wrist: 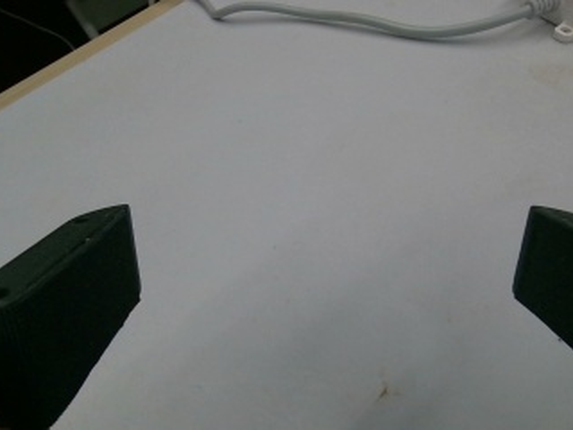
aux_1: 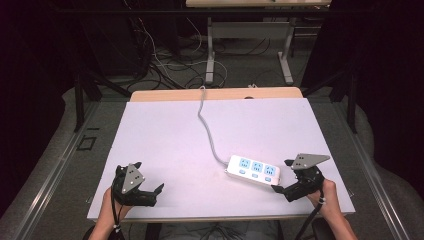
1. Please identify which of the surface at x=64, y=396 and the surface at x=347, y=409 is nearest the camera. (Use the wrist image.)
Looking at the surface at x=64, y=396 and the surface at x=347, y=409, the camera sits closer to the surface at x=64, y=396.
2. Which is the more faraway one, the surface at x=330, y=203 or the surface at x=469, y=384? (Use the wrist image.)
Between the surface at x=330, y=203 and the surface at x=469, y=384, the object deeper in the scene is the surface at x=330, y=203.
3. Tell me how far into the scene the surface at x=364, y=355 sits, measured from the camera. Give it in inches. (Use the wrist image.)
Looking through the camera, the surface at x=364, y=355 is about 6.1 in away.
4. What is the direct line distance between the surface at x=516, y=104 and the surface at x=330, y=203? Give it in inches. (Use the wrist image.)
The estimated distance from the surface at x=330, y=203 to the surface at x=516, y=104 is 4.7 in.
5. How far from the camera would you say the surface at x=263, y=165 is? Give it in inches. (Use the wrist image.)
The camera's distance to the surface at x=263, y=165 comes out to 9.1 in.
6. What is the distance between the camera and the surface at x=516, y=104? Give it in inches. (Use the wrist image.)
The estimated depth of the surface at x=516, y=104 from the camera is 8.3 in.
